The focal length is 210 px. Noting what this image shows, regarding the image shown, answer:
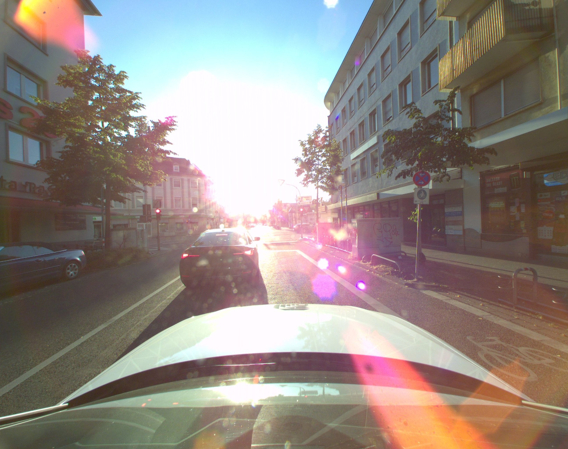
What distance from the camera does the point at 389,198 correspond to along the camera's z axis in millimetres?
13242

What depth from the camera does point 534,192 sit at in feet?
22.8

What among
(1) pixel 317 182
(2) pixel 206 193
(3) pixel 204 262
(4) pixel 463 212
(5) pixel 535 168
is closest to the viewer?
(3) pixel 204 262

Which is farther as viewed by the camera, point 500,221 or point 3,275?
point 500,221

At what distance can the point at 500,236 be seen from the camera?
798cm

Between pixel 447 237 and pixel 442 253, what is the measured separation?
166cm

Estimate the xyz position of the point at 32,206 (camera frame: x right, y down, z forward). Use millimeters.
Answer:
(-10934, -724, 9113)

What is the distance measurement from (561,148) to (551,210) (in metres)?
1.81

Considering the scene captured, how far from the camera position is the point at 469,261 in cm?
716

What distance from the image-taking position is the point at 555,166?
6.37 m

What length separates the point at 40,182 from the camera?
10.7 metres

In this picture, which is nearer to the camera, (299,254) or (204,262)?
(204,262)

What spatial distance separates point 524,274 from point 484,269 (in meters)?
0.76

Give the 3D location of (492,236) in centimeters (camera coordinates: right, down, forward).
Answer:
(796, 52, 827)

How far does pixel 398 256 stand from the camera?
29.1ft

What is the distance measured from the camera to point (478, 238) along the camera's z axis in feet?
28.8

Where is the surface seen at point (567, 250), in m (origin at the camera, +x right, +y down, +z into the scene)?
(9.62, 0.93, 7.30)

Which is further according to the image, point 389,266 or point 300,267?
point 300,267

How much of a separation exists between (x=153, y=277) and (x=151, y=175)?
5960 mm

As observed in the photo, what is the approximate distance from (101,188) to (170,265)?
19.0ft

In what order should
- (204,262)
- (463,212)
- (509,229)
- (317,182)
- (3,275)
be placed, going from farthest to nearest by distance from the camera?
(317,182)
(463,212)
(509,229)
(3,275)
(204,262)

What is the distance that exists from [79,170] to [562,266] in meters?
17.4

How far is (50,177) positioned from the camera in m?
11.2
